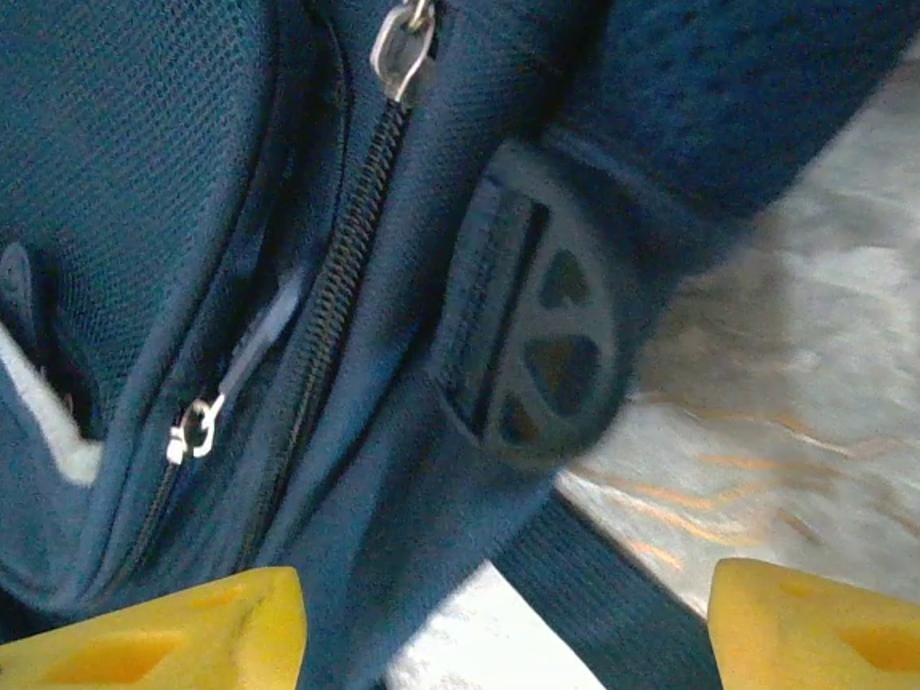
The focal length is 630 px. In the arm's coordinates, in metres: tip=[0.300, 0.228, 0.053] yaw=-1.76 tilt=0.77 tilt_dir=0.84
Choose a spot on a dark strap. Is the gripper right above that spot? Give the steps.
Dark strap: at (626, 637)
Spot straight below the gripper: (623, 529)
Offset right in the picture: about 0.001 m
Offset up in the picture: about -0.021 m
Picture right, in the arm's axes = (cos(yaw), sin(yaw)) = (cos(-1.76), sin(-1.76)) = (-0.188, -0.982)
Picture up, in the arm's axes = (-sin(yaw), cos(yaw)) = (0.982, -0.188)
Move = offset right * picture right + offset up * picture up = 0.001 * (-0.188, -0.982) + (-0.021) * (0.982, -0.188) = (-0.021, 0.003) m
Target = tip + move = (0.300, 0.228) + (-0.021, 0.003) = (0.279, 0.231) m
Length of the move = sqrt((-0.021)^2 + 0.003^2) = 0.021 m
Lined up (within 0.02 m)? 0.021 >= 0.02, so no
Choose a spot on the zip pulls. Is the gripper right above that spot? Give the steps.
Zip pulls: at (405, 37)
Spot straight below the gripper: (623, 529)
Offset right in the picture: about -0.005 m
Offset up in the picture: about 0.078 m
Picture right, in the arm's axes = (cos(yaw), sin(yaw)) = (cos(-1.76), sin(-1.76)) = (-0.188, -0.982)
Picture up, in the arm's axes = (-sin(yaw), cos(yaw)) = (0.982, -0.188)
Move = offset right * picture right + offset up * picture up = -0.005 * (-0.188, -0.982) + 0.078 * (0.982, -0.188) = (0.078, -0.010) m
Target = tip + move = (0.300, 0.228) + (0.078, -0.010) = (0.378, 0.218) m
Length of the move = sqrt(0.078^2 + (-0.010)^2) = 0.079 m
Lined up (within 0.02 m)? 0.079 >= 0.02, so no
